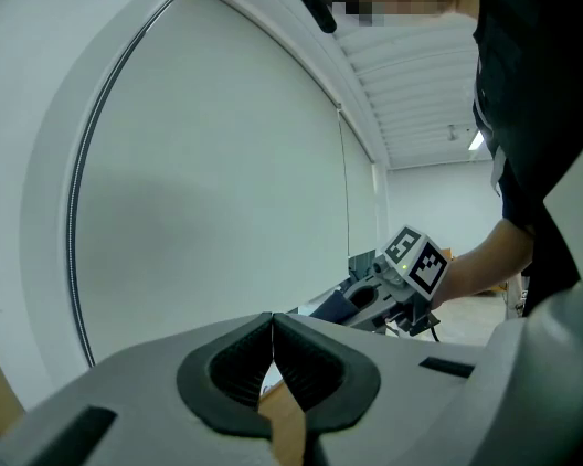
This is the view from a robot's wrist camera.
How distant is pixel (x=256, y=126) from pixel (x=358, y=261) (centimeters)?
About 213.7 centimeters apart.
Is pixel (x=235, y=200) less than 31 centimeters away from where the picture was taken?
no
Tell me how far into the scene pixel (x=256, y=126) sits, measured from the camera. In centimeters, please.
71.7 centimeters or so.
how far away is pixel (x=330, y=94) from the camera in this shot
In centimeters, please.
I'd estimate 145.9 centimeters.
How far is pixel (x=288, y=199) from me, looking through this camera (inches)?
About 34.4 inches from the camera.
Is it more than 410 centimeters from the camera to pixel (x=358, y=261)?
no
